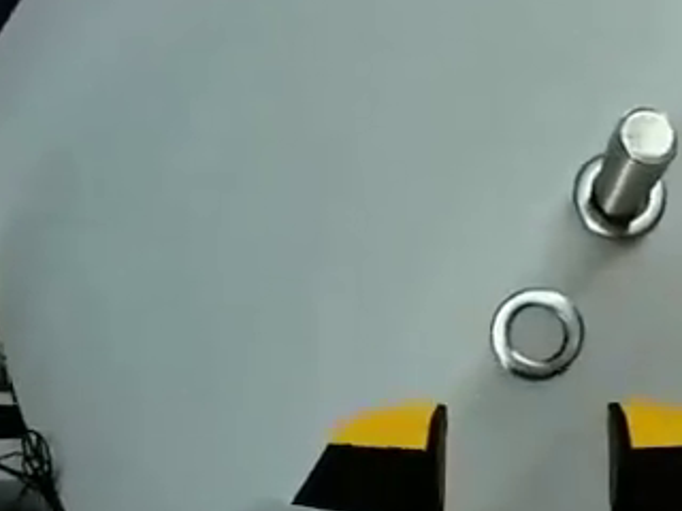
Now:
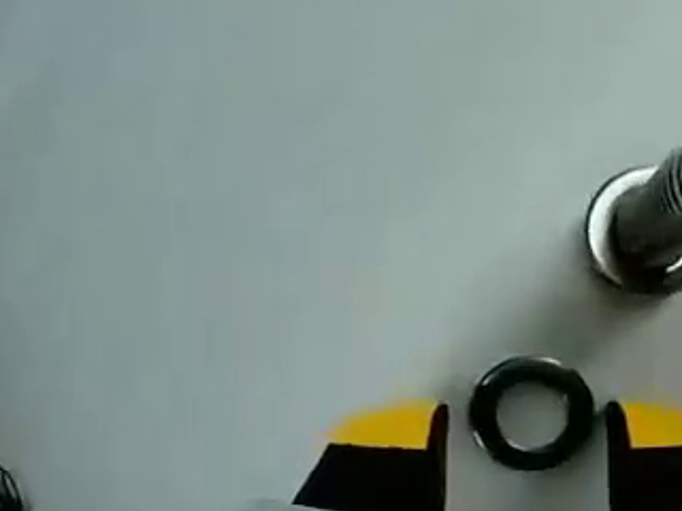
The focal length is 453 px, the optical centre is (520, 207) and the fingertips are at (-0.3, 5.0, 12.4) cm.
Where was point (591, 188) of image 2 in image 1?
[575, 169]
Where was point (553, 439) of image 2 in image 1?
[556, 355]
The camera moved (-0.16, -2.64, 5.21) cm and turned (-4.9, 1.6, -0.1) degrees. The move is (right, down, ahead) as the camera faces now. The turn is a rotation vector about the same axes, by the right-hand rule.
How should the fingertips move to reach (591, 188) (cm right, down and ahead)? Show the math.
Same point in image 1: (575, 169)
Lens distortion: small
Without the rotation = (575, 169) rotated by (4.9, -1.6, 0.1) degrees = (563, 130)
Shift in y = 130 - 188 = -58 px
Pixels from centre = 130 - 207 = -77 px
Depth = (focal length * move down - pixels from centre * move ahead) / shift = (453 * (-2.64) - (-77) * 5.21) / (-58) = (-1195.92 - (-401.17)) / (-58) = -794.75 / (-58) = 13.7 cm
Right of the camera = (x - centre x) * depth / focal length = (591 - 520) * 13.7 / 453 = 2.1 cm
Down from the camera = (y - centre y) * depth / focal length = (188 - 207) * 13.7 / 453 = -0.6 cm
From the fingertips = (right, down, depth) - fingertips = (2.1, -0.6, 13.7) - (-0.3, 5.0, 12.4) = (2.4, -5.6, 1.3) cm
If I closed now, would that point be between the fingertips? no
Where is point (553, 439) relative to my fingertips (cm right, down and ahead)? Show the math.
Same point in image 1: (556, 355)
Lens distortion: too large to triangulate
Depth: about 12.4 cm
Right of the camera: about 1.0 cm
Down from the camera: about 7.0 cm
From the fingertips = (right, down, depth) - fingertips = (1.0, 7.0, 12.4) - (-0.3, 5.0, 12.4) = (1.3, 2.0, 0.0) cm
If I closed now, would that point be between the fingertips? no
